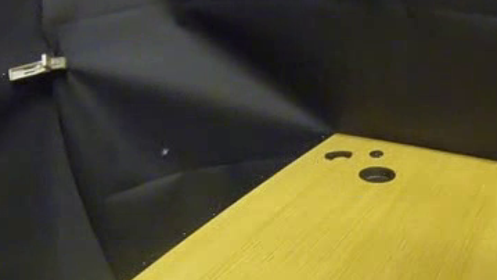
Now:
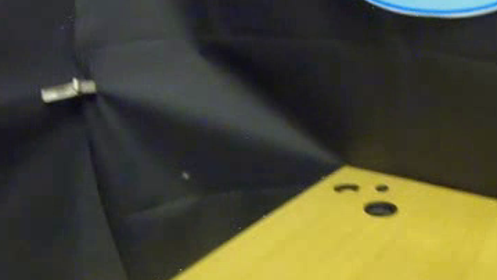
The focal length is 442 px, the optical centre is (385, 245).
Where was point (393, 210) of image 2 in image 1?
[391, 175]
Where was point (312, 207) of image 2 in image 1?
[303, 176]
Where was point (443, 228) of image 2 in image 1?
[444, 193]
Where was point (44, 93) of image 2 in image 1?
[12, 72]
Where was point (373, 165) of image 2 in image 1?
[366, 132]
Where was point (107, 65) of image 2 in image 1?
[78, 40]
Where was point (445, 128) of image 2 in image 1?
[443, 88]
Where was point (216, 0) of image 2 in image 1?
out of view
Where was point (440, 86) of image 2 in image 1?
[438, 44]
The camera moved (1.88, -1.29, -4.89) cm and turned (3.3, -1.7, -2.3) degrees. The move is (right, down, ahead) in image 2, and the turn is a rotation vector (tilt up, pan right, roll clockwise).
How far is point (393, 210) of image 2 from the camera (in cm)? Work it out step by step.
Match in image 1: (391, 175)
Lens distortion: too large to triangulate
Depth by eye: about 72.7 cm
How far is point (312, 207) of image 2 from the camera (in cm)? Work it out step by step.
Match in image 1: (303, 176)
Lens distortion: too large to triangulate
Depth by eye: about 72.3 cm
